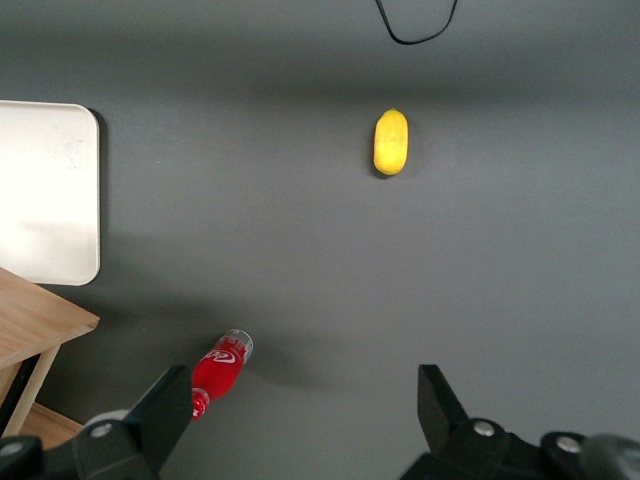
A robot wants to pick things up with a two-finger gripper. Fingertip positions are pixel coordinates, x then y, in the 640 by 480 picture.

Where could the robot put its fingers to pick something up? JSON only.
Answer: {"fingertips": [[198, 366], [226, 406]]}

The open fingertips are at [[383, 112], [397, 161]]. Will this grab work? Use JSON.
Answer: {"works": false, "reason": "finger_hits_object"}

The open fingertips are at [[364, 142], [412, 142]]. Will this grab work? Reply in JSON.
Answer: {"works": true}

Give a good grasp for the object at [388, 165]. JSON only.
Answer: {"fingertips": [[365, 143], [411, 143]]}

